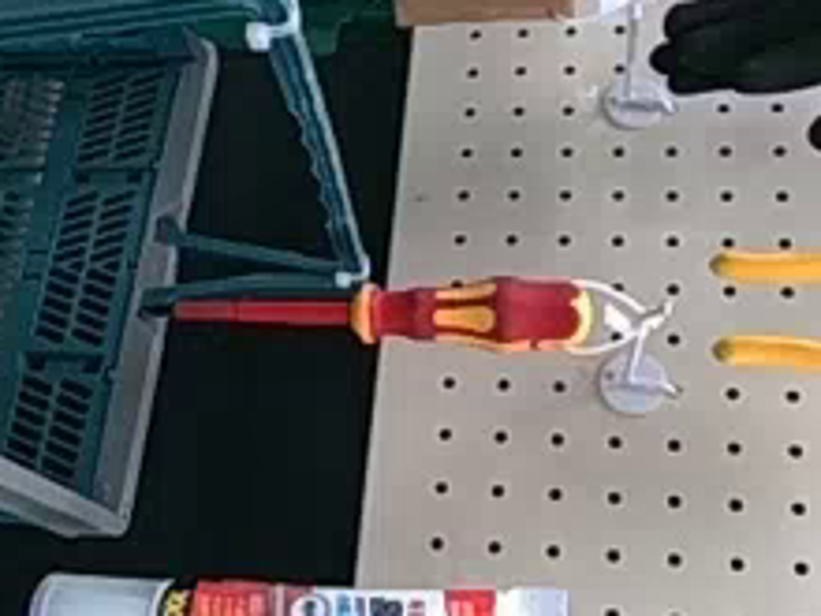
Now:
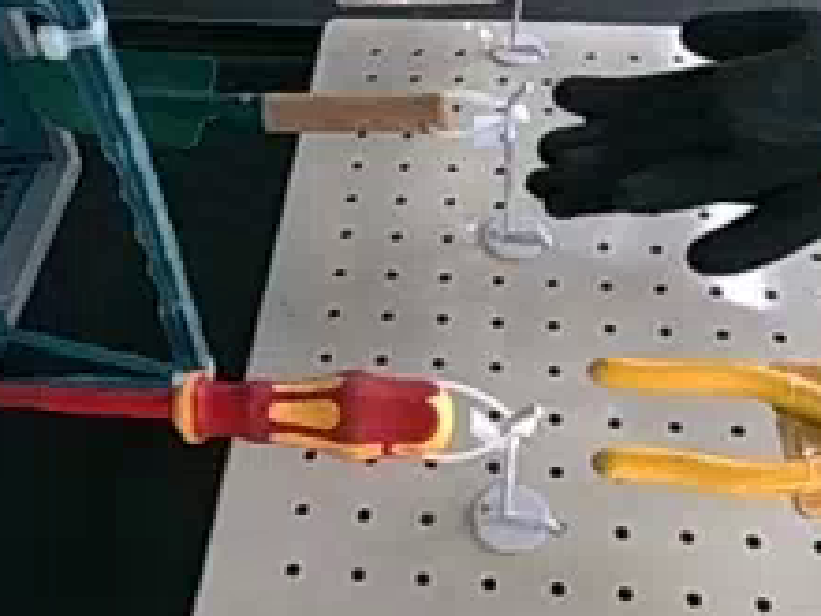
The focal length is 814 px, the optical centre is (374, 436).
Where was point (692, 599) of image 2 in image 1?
[794, 450]
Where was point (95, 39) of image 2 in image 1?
[292, 29]
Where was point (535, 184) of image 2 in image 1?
[659, 60]
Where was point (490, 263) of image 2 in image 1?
[610, 133]
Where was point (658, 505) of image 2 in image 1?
[768, 371]
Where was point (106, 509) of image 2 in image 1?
[279, 386]
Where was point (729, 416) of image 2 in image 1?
out of view
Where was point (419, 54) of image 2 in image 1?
out of view
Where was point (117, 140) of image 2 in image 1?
[303, 100]
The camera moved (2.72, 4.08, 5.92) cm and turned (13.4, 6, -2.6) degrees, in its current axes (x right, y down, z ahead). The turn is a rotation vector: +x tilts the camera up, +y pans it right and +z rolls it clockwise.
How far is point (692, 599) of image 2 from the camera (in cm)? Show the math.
Same point in image 1: (794, 450)
Lens distortion: small
With the camera's turn undone = (794, 450) rotated by (-13.4, -6, 2.6) degrees = (698, 657)
Parallax in y = 657 − 599 = 58 px
Pixels from centre = 657 − 436 = 221 px
Depth = (focal length × move down − pixels from centre × move ahead) ÷ parallax = (814 × 4.08 − 221 × 5.92) ÷ 58 = (3321.12 − 1308.32) ÷ 58 = 2012.8 ÷ 58 = 34.7 cm
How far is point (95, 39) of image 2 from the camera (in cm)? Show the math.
Same point in image 1: (292, 29)
Lens distortion: small
With the camera's turn undone = (292, 29) rotated by (-13.4, -6, 2.6) degrees = (228, 237)
Parallax in y = 237 − 39 = 198 px
Pixels from centre = 237 − 436 = -199 px
Depth = (focal length × move down − pixels from centre × move ahead) ÷ parallax = (814 × 4.08 − (-199) × 5.92) ÷ 198 = (3321.12 − (-1178.08)) ÷ 198 = 4499.2 ÷ 198 = 22.7 cm
